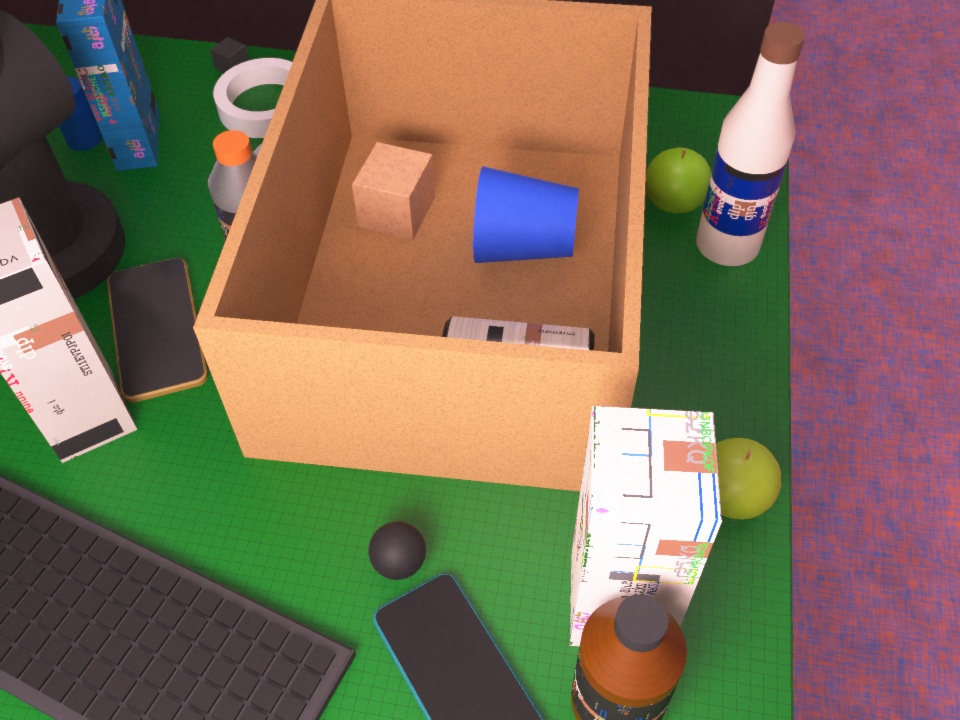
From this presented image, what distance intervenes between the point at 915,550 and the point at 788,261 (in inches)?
27.88

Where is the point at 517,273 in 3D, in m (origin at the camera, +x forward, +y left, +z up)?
(0.921, -0.035, 0.080)

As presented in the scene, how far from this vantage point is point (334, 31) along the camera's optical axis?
3.043 feet

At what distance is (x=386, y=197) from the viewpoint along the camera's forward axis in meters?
0.912

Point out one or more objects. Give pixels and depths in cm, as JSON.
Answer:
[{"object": "cup", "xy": [522, 218], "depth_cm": 86.5}, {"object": "bottle", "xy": [628, 661], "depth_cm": 58.2}]

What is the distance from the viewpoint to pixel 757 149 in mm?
815

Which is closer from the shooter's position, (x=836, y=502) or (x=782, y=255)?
(x=782, y=255)

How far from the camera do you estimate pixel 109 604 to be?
2.357 ft

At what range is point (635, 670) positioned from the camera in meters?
0.583

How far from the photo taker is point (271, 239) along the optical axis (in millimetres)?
793

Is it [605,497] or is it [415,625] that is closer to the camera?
[605,497]

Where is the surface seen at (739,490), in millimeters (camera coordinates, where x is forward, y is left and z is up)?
(731, -191, -96)

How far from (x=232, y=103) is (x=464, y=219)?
1.017 feet

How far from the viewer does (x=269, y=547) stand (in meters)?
0.762

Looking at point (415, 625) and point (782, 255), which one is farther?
point (782, 255)

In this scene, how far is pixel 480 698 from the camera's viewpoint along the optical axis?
0.684 m

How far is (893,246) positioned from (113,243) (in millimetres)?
1387

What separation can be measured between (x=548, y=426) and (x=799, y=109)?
1526 mm
